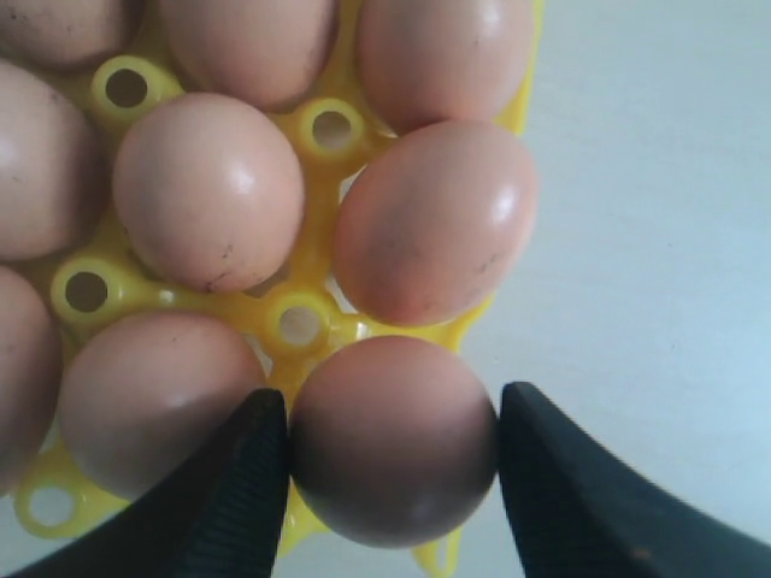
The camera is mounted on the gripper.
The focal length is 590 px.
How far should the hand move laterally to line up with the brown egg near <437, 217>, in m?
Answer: 0.010 to the right
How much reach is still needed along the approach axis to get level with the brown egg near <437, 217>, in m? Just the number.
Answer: 0.018
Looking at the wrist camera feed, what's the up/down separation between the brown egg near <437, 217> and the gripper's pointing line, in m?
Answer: 0.040 up
